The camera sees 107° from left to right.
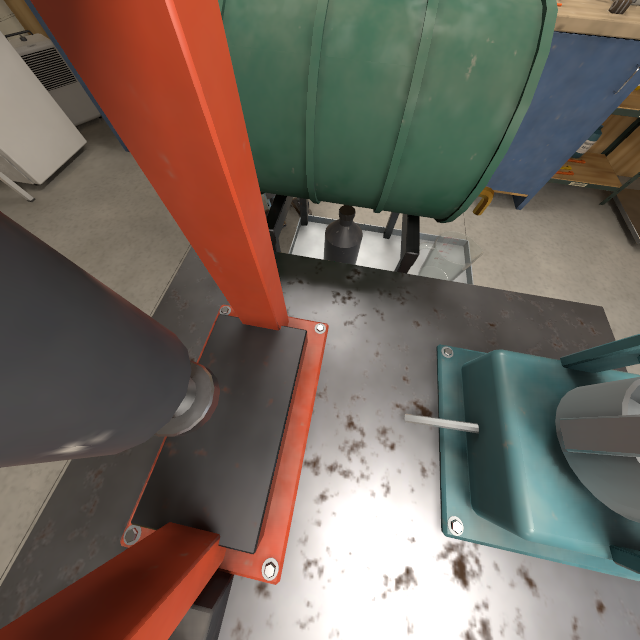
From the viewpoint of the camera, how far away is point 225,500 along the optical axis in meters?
0.26

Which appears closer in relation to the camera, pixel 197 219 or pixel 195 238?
pixel 197 219

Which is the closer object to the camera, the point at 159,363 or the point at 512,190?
the point at 159,363

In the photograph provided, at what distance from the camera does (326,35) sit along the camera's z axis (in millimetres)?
290

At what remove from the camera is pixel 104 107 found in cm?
11.7

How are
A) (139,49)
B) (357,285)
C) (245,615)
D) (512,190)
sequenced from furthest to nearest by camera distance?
(512,190), (357,285), (245,615), (139,49)

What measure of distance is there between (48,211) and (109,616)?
2.48 m

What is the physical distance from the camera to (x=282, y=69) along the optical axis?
0.31 m

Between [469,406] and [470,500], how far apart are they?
11.6 centimetres

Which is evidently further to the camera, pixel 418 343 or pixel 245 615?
pixel 418 343

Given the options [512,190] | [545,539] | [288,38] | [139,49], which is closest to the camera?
[139,49]

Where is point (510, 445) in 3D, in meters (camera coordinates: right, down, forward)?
(0.211, 0.139, 0.259)

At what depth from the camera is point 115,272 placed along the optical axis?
1415 millimetres

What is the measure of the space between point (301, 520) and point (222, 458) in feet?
0.44

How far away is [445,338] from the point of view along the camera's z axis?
418 mm

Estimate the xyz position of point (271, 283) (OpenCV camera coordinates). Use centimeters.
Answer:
(-5.5, -4.1, 26.4)

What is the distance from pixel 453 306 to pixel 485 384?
17.9cm

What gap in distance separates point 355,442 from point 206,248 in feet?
1.04

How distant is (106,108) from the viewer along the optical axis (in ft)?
0.39

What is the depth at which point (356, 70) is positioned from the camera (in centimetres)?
29.7

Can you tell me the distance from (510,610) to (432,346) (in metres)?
0.32

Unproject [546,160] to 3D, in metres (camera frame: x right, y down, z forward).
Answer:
(1.385, -0.976, 1.430)

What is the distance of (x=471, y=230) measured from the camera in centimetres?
164.3
